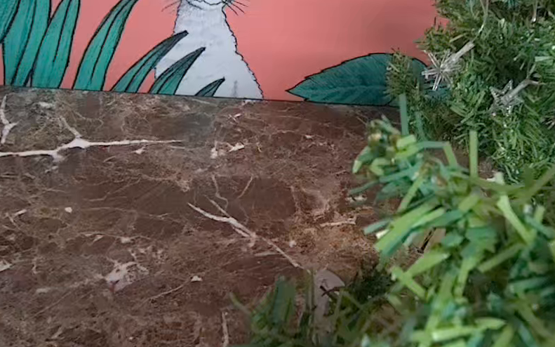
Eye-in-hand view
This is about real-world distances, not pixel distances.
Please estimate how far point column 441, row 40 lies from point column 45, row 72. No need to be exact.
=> about 47 cm
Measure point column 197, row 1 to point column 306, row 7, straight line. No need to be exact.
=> about 13 cm
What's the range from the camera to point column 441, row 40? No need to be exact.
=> about 36 cm
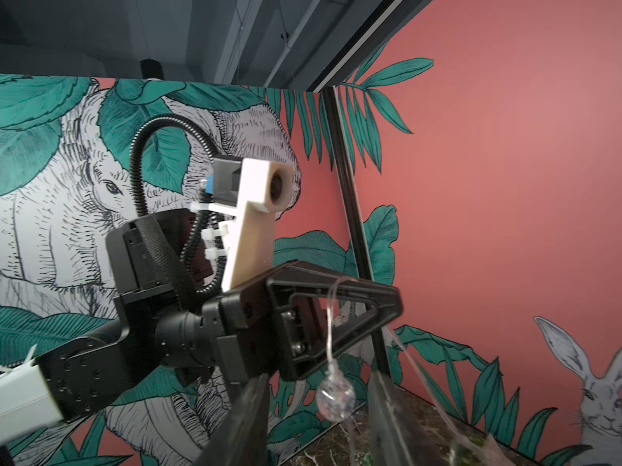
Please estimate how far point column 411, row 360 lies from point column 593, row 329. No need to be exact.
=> about 45 cm
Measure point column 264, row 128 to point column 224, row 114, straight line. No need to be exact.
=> about 11 cm
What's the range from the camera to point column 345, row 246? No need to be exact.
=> about 87 cm
